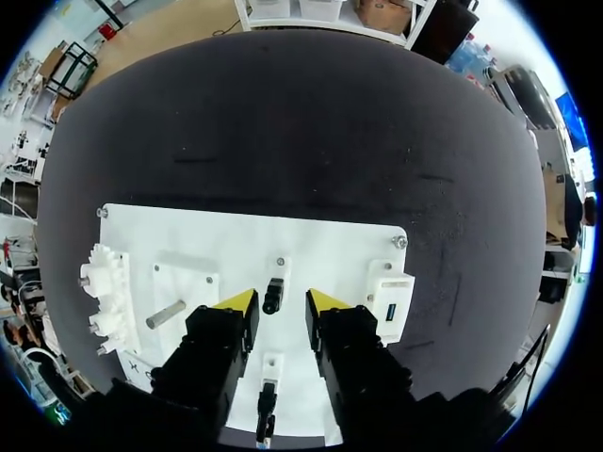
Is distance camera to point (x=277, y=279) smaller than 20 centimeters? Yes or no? yes
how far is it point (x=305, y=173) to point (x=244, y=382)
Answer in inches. approx. 7.4 inches
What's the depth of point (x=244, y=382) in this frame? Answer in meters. approx. 0.131 meters
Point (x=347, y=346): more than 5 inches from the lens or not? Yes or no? no
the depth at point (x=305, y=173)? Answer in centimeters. approx. 14.5 centimeters
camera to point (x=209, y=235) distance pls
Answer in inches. approx. 5.4 inches
